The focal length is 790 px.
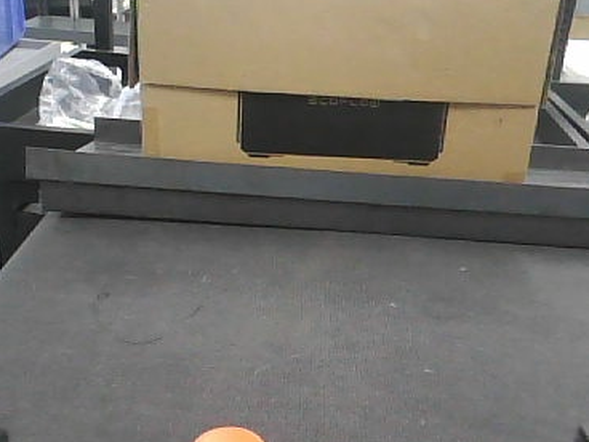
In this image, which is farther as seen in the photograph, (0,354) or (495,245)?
(495,245)

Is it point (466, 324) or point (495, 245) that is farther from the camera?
point (495, 245)

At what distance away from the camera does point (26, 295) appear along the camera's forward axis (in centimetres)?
77.1

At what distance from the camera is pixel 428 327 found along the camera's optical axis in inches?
29.79

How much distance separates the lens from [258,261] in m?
0.867

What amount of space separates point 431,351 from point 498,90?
339 millimetres

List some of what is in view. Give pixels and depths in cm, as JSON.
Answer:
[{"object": "cardboard box", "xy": [344, 58], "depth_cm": 90.2}]

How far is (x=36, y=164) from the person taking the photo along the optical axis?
0.912 metres

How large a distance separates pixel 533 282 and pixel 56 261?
51.6 centimetres

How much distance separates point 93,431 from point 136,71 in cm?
53.1

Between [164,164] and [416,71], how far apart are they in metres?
0.309

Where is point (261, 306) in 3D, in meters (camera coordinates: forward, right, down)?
(0.774, -0.032, 0.085)

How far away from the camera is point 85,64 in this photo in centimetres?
140.6

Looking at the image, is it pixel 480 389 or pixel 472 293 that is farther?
pixel 472 293

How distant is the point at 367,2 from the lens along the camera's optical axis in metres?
0.882

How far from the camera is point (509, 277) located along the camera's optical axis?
0.868m

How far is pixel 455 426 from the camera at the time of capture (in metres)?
0.615

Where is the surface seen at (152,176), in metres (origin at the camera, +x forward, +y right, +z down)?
(0.935, -0.168, -0.052)
